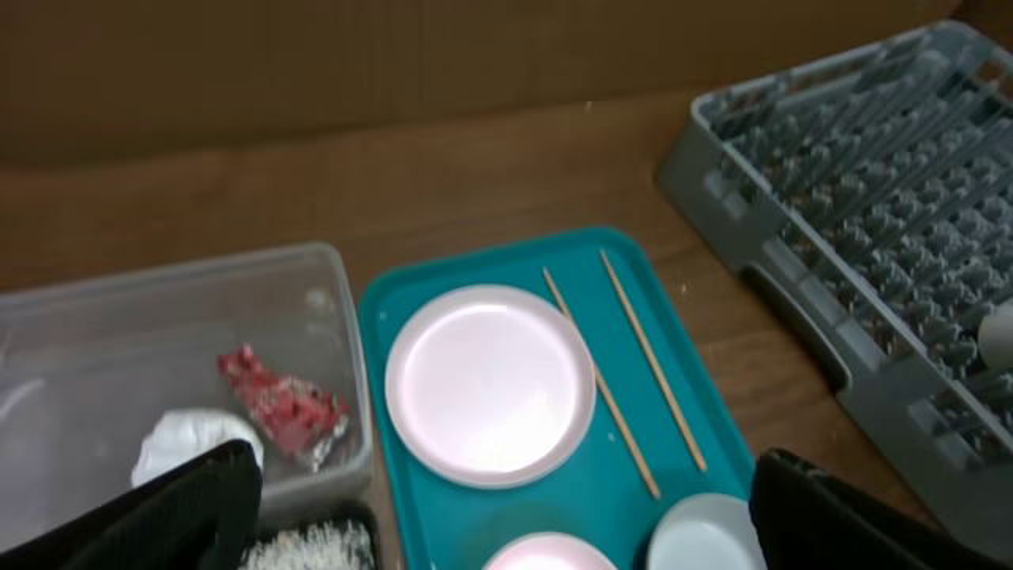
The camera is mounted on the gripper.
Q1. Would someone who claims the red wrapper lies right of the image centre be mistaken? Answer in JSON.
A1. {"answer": "yes"}

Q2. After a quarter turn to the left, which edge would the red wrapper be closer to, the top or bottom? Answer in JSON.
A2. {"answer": "bottom"}

